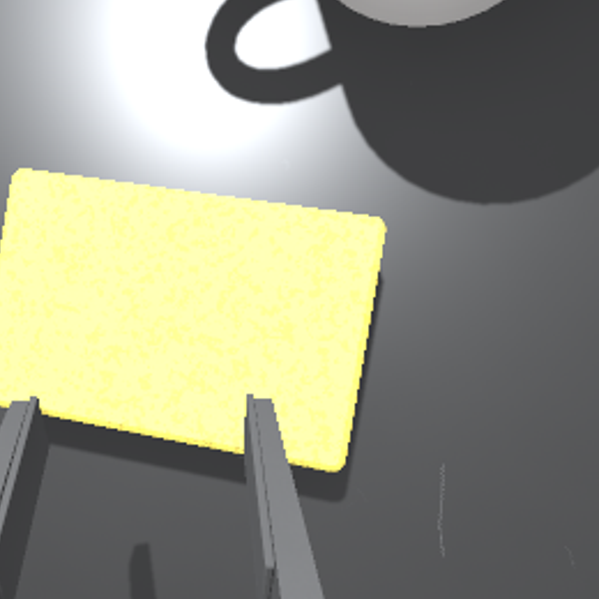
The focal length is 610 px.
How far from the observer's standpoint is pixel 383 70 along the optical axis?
208 millimetres

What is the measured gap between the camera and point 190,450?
7.67 inches

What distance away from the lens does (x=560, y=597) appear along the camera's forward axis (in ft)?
0.65

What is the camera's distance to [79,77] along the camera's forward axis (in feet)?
0.66

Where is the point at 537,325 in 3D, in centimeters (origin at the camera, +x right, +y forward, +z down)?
(6.9, 20.5, 0.9)

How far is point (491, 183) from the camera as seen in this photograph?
207 mm

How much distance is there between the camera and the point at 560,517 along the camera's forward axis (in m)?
0.20

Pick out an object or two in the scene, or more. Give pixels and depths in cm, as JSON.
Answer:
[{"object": "sponge", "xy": [180, 312], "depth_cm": 17.4}]

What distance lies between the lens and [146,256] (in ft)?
0.57

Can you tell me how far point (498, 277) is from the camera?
0.673ft

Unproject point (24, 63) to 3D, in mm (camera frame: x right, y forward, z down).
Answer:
(-96, 201, -82)
